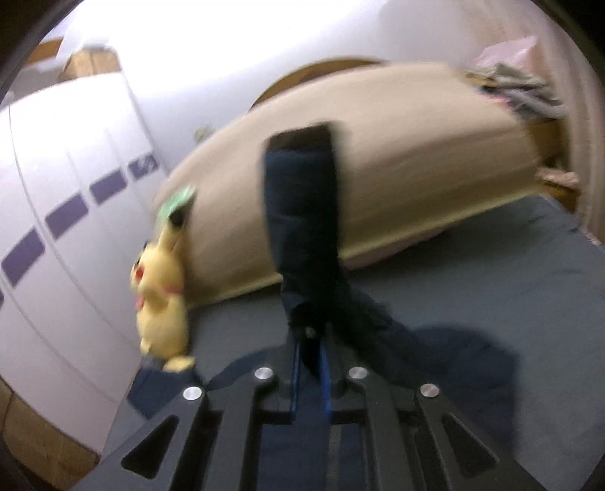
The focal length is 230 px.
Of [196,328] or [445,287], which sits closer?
[445,287]

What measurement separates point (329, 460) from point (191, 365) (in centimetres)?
38.5

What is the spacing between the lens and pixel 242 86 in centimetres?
116.6

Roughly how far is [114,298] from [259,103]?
1.491 meters

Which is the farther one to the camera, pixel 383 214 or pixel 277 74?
pixel 277 74

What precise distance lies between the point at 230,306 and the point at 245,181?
0.337 meters

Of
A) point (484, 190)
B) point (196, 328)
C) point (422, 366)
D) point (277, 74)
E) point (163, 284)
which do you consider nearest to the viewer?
point (422, 366)

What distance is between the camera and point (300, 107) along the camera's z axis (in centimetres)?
47.5

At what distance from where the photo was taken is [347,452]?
22.5 centimetres

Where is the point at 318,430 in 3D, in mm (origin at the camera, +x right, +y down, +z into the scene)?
(18, 232, 265)

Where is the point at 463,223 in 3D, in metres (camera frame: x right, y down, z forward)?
(0.443, -0.119, 0.530)

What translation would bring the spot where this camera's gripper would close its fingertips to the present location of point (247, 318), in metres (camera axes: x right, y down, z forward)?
(-0.142, 0.093, 0.413)

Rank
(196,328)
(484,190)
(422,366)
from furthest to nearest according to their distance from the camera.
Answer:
1. (196,328)
2. (484,190)
3. (422,366)

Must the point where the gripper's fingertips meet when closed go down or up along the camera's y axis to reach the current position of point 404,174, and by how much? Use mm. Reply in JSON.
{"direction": "up", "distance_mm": 205}

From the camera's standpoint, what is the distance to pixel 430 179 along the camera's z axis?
36.8 cm

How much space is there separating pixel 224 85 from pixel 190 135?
1.538ft

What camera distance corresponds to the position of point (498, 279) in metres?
0.352

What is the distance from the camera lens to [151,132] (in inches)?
52.14

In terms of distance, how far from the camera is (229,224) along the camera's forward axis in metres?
0.502

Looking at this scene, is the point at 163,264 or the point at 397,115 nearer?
the point at 397,115

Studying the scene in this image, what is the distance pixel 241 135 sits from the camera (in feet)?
1.739

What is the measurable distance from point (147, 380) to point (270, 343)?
1.202ft

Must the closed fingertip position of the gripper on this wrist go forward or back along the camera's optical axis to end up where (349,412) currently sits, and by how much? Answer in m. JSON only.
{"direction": "back", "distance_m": 0.062}

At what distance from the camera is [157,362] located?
53.6 cm

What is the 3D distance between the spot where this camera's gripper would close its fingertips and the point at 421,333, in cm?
26.6

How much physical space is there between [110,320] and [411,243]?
148.6cm

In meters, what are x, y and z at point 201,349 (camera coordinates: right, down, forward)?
(-0.259, 0.209, 0.509)
